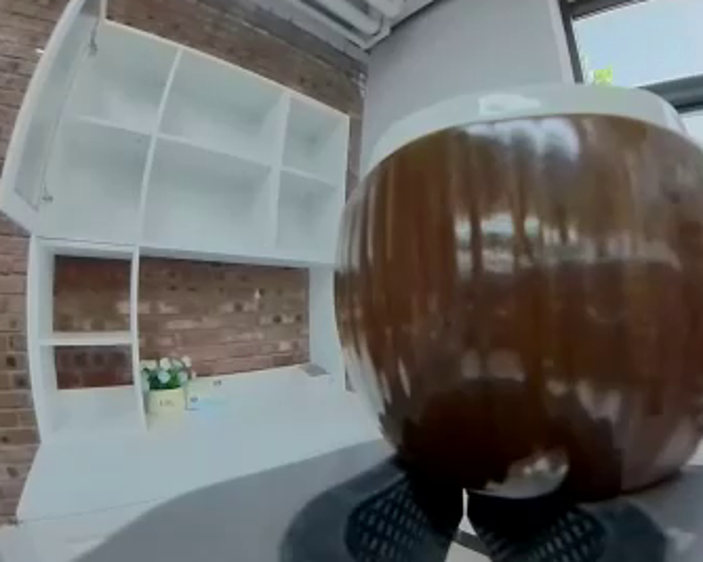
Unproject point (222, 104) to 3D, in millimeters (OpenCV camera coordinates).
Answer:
(-563, -701, 1241)

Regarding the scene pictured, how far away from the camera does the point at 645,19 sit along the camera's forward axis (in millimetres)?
743

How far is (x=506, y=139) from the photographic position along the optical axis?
53 mm

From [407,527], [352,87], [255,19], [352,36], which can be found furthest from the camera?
[352,87]

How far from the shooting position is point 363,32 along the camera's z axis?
1509 mm

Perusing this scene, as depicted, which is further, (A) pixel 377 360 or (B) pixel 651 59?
(B) pixel 651 59

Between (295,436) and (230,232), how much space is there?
814mm

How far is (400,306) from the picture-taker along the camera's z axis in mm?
67

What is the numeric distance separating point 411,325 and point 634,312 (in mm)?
44

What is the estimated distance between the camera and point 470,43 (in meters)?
1.24

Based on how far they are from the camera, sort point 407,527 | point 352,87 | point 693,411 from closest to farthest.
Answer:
point 693,411, point 407,527, point 352,87

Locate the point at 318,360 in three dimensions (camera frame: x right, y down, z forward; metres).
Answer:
(-0.155, 0.361, 1.478)

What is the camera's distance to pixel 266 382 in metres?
1.28

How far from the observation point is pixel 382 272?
71 mm

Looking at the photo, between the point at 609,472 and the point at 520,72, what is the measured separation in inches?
58.20

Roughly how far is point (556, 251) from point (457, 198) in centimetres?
2.1

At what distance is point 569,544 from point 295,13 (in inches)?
84.53

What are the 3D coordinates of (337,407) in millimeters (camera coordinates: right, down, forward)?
(-59, 427, 1077)

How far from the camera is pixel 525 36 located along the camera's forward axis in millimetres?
1013

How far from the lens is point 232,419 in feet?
3.30

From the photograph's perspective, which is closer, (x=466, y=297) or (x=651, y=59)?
(x=466, y=297)

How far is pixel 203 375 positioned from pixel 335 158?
1037mm

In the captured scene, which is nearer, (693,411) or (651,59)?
(693,411)
